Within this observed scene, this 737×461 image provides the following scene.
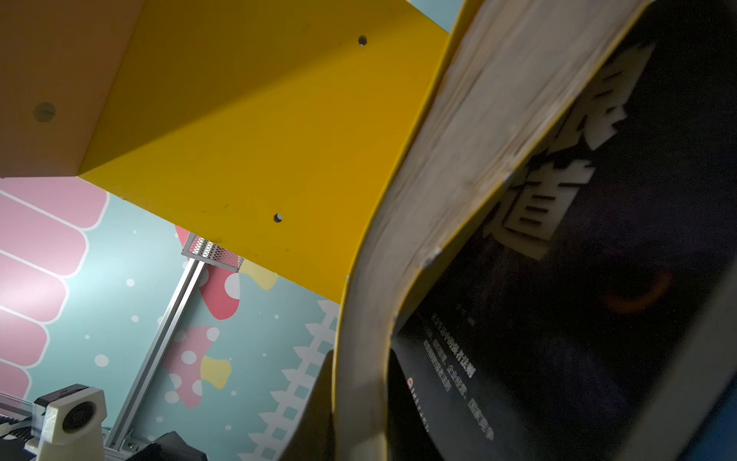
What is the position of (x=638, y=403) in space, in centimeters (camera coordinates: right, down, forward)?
(6.9, 4.3, 6.4)

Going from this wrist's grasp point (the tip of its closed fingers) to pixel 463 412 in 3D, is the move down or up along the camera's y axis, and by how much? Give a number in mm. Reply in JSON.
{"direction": "down", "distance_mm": 25}

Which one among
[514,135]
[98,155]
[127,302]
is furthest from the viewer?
[127,302]

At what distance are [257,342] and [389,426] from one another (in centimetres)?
61.8

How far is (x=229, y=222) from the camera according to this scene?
7.19 inches

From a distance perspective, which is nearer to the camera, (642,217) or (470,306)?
(642,217)

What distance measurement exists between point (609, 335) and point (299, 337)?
0.614 meters

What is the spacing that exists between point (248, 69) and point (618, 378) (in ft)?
0.724

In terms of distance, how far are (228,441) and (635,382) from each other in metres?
0.822

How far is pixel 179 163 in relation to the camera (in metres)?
0.173

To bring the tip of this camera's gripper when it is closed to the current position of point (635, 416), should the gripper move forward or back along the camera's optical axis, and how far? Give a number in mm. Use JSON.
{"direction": "back", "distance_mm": 30}

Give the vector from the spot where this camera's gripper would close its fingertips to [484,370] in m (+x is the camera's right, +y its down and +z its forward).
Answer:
(0.053, 0.009, 0.014)

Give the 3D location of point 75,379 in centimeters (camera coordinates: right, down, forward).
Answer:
(-62.6, 32.4, 56.0)

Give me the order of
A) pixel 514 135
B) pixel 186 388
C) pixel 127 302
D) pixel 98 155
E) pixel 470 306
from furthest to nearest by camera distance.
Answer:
pixel 186 388 → pixel 127 302 → pixel 98 155 → pixel 470 306 → pixel 514 135

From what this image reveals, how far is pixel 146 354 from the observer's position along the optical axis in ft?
1.863

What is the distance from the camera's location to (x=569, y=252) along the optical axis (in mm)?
96

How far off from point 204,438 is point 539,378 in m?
0.812

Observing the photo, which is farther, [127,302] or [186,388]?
[186,388]

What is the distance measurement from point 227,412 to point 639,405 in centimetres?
77.2

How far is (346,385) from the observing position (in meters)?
0.065

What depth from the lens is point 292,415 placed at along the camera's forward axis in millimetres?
632

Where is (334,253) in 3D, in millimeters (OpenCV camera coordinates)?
(-21, 23, 194)

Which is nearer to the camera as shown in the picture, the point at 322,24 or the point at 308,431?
the point at 308,431

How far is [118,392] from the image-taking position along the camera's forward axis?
57.4 cm

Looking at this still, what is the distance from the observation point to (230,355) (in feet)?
1.934

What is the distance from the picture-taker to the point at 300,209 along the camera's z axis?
0.186m

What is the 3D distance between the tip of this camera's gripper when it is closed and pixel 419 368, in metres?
0.068
